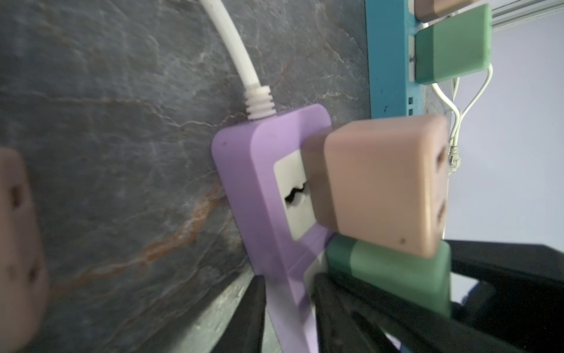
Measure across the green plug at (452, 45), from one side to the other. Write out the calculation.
Physical size ≈ 4.3 cm
Edge pixels: (445, 19), (461, 75)
Size in the image = √((461 − 445)² + (75 − 19)²) = 58 px
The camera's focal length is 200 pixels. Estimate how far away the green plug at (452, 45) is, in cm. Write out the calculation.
Distance = focal length × physical size ÷ size in the image = 200 × 4.3 ÷ 58 = 14.8 cm
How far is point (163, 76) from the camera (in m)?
0.075
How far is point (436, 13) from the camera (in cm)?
16.1
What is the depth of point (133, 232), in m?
0.072
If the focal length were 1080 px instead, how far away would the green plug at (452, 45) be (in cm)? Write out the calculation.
Distance = focal length × physical size ÷ size in the image = 1080 × 4.3 ÷ 58 = 80.1 cm
